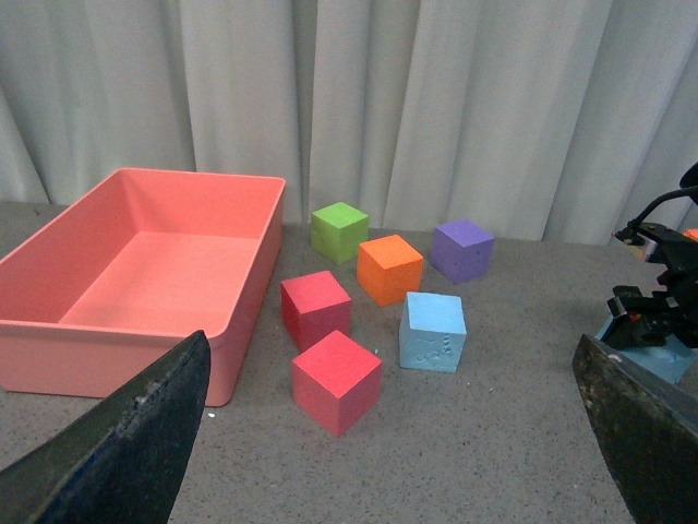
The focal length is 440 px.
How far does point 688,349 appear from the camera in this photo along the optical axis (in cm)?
40.8

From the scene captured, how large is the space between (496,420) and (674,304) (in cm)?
19.6

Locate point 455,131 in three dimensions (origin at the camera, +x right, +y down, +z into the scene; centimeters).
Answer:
(15.5, -19.8, 62.9)

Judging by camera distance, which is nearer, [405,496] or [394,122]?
[405,496]

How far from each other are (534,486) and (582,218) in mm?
482

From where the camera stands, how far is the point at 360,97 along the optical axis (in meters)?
0.615

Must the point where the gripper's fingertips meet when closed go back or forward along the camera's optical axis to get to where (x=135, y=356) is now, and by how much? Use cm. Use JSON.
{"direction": "forward", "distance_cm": 26.5}

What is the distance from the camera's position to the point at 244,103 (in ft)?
2.054

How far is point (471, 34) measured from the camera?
0.559 m

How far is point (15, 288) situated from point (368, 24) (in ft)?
1.678

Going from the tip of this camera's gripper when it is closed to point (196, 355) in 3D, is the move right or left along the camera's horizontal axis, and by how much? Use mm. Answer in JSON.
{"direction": "left", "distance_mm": 42}

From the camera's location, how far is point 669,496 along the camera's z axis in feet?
0.244

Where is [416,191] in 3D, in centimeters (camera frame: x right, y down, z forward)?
(10.6, -12.0, 68.4)

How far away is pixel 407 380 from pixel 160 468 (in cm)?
39.8

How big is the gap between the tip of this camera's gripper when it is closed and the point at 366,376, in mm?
292

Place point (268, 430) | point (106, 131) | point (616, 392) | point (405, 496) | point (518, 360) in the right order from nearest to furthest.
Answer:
point (616, 392) < point (405, 496) < point (268, 430) < point (518, 360) < point (106, 131)

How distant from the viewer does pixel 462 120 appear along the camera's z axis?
2.084ft

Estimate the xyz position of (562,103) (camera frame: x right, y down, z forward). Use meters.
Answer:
(0.294, -0.227, 0.593)

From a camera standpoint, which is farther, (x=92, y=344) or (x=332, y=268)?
(x=332, y=268)

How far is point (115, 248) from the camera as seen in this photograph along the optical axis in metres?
0.608

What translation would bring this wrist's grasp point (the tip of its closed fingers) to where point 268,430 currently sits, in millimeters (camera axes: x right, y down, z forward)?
(-83, 129, 293)

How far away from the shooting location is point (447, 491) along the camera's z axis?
35.7 cm

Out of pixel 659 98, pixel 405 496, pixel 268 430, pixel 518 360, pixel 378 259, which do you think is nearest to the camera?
pixel 405 496

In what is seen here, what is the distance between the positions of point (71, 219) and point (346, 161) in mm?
374

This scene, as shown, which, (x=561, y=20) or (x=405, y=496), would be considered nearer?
(x=405, y=496)

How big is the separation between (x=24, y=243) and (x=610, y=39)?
0.744 m

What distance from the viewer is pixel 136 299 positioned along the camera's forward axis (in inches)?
21.26
